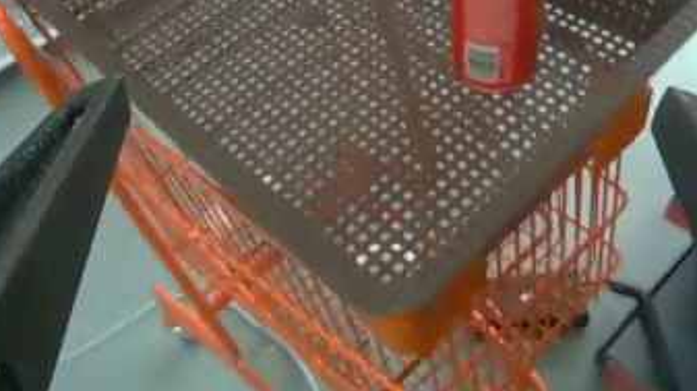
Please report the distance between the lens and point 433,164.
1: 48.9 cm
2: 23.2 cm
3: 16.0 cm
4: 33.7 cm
1
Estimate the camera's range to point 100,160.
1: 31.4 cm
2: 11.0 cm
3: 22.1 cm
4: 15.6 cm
2
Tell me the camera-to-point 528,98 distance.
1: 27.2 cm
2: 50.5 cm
2
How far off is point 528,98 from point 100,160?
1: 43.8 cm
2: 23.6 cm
1
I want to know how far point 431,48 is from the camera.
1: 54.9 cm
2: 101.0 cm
1
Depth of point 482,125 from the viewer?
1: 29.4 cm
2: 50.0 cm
2
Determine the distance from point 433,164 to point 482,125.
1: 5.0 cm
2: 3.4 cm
1
